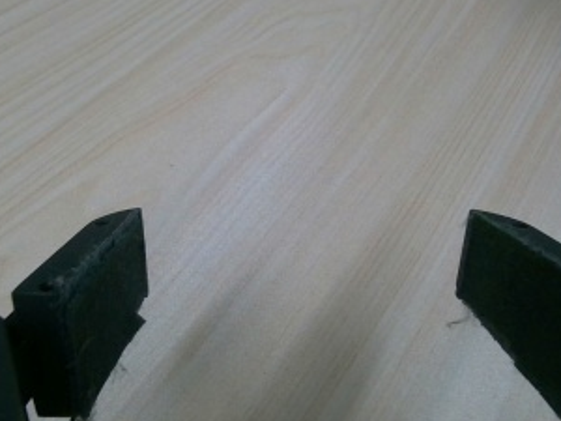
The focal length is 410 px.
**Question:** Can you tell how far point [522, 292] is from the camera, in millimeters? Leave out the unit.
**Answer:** 80

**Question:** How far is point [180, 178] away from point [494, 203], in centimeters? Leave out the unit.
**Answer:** 12.0

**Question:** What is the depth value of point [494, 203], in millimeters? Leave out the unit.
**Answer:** 157

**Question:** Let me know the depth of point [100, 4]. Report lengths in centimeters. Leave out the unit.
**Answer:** 19.9

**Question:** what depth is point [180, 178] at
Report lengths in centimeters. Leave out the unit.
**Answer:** 15.3

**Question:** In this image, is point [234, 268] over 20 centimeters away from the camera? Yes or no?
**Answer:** no

